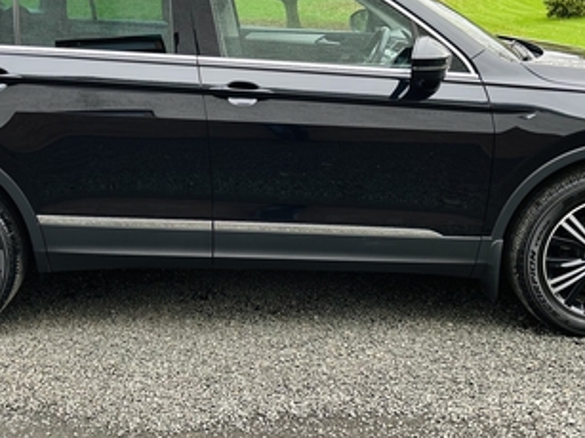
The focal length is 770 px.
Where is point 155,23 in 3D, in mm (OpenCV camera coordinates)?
(-627, -891, 3443)

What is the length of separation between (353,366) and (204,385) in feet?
2.12

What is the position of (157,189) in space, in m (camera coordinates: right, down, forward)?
(-0.62, -0.14, 3.52)

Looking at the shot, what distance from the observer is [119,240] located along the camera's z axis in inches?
142

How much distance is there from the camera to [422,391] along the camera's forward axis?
324cm

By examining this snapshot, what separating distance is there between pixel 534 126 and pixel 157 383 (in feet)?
6.50

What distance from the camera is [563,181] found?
3.56 meters

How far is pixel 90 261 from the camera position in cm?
365

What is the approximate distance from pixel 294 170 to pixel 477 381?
1176mm

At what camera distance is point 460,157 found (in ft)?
11.4

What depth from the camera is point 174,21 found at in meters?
3.44

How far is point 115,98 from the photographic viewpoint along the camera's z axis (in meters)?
3.40

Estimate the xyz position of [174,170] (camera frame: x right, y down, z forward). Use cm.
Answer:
(-54, -22, 349)

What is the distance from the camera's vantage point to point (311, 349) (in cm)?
357

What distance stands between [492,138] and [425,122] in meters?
0.31

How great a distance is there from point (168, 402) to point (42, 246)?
102 cm

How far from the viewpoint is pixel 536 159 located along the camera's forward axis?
3.50 meters

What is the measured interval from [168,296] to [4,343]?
0.88 meters
